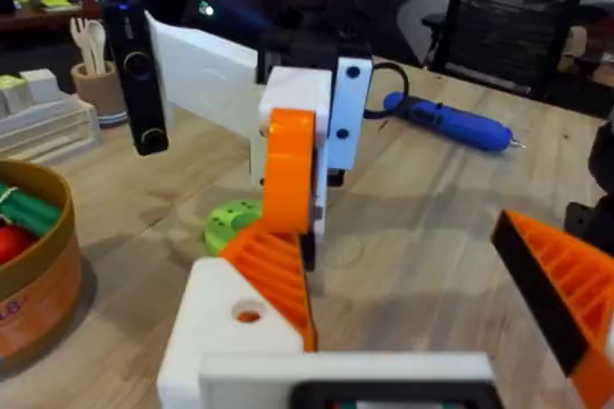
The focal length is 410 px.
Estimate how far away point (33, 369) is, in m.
0.287
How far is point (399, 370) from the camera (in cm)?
8.1
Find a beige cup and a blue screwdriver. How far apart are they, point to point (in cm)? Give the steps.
Beige cup: pixel (97, 86), depth: about 53.2 cm
Blue screwdriver: pixel (474, 130), depth: about 62.4 cm
Gap in the image plane: about 52.5 cm
Depth gap = 62.4 - 53.2 = 9.2 cm
Total distance = sqrt(gap in the image plane^2 + depth gap^2) = sqrt(52.5^2 + 9.2^2) = 53.3 cm
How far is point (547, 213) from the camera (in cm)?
52.1
